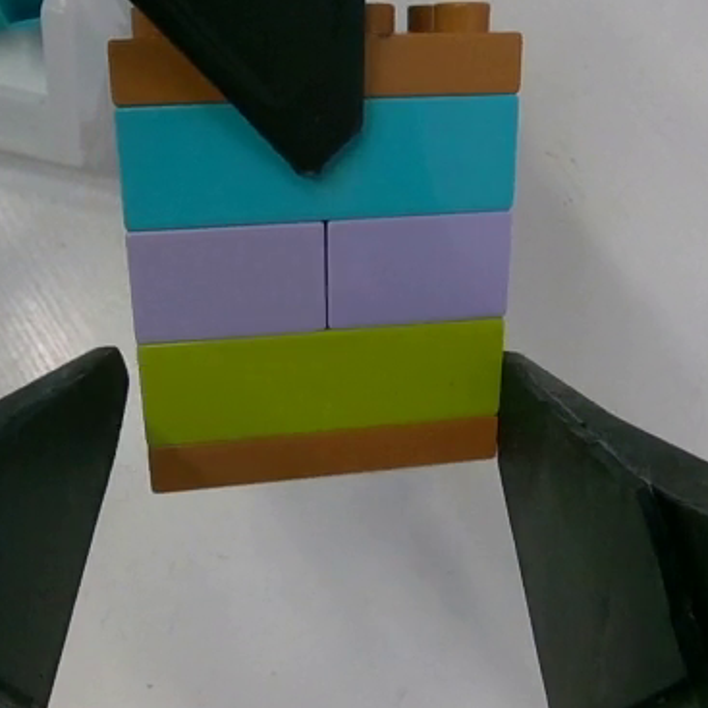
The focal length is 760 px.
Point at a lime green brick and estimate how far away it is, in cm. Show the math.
Position in the image: (336, 379)
Edge pixels: (143, 396), (499, 367)
Size in pixels = √((499 − 143)² + (396 − 367)²) = 357 px
Real size ≈ 6.1 cm
Depth = focal length × real size / size in pixels = 760 × 6.1 / 357 = 13.0 cm
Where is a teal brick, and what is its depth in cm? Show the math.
Position in the image: (197, 166)
Edge pixels: (120, 169), (515, 153)
Size in pixels = √((515 − 120)² + (169 − 153)²) = 395 px
Real size ≈ 6.2 cm
Depth = focal length × real size / size in pixels = 760 × 6.2 / 395 = 11.9 cm
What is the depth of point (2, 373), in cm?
31.9
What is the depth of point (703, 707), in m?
0.069
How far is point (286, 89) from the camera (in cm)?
10.5
